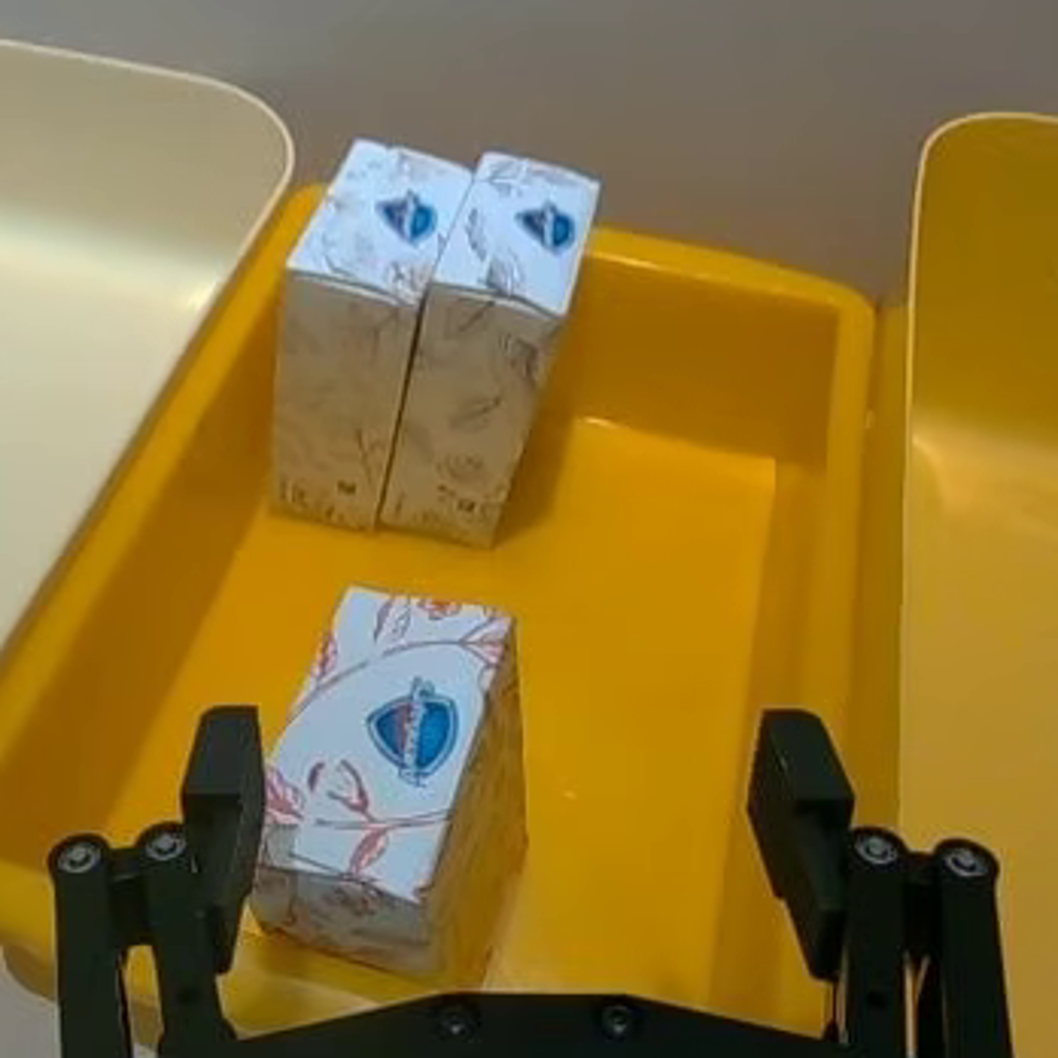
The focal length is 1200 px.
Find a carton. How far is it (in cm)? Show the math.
Pixel: (393, 840)
Opposite edges: (371, 962), (431, 600)
Apparent size = √((431 − 371)² + (962 − 600)²) = 367 px
Real size ≈ 6.7 cm
Distance = focal length × real size ÷ apparent size = 1200 × 6.7 ÷ 367 = 21.9 cm
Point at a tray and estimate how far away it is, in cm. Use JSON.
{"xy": [670, 560], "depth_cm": 37.4}
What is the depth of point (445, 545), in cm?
37.1
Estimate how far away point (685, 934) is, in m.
0.30
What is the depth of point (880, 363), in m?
0.32
